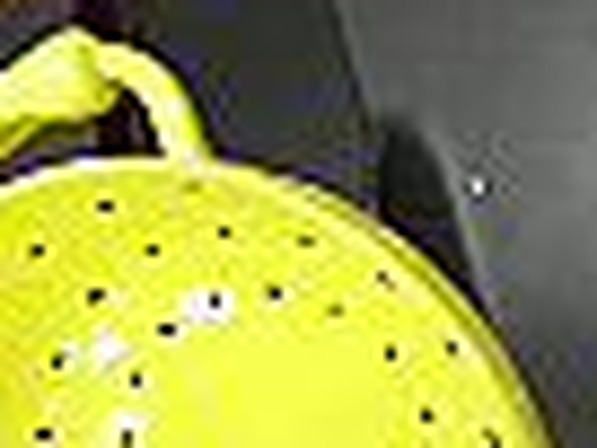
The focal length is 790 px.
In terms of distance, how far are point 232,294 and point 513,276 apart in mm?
272

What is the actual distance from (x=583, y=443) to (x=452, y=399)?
270mm

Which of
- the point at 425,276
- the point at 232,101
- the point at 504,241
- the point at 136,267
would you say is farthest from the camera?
the point at 232,101

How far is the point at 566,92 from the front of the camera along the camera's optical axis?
39.2 centimetres

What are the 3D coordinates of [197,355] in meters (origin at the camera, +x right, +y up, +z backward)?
(-0.019, -0.026, -0.162)

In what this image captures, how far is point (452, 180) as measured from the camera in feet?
1.382

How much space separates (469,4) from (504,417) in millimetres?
333

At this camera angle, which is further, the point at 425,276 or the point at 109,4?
the point at 109,4

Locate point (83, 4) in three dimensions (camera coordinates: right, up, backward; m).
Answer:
(-0.153, 0.160, -0.596)

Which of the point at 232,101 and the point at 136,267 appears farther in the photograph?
the point at 232,101

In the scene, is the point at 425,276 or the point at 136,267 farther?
the point at 136,267

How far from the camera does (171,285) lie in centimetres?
16.1

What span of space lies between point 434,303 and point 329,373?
3.2 cm

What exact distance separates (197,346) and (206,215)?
0.028m

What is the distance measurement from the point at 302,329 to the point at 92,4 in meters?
0.512

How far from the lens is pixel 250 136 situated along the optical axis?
524 mm

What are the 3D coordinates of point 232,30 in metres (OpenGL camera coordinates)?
(-0.043, 0.132, -0.546)

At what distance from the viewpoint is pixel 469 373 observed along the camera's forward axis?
0.432 feet

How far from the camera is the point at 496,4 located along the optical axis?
16.27 inches

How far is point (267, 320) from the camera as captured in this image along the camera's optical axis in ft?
0.514

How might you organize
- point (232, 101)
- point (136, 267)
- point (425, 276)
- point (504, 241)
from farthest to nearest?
point (232, 101) → point (504, 241) → point (136, 267) → point (425, 276)

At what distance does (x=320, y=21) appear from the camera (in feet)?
1.654

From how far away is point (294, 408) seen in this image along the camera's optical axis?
154mm
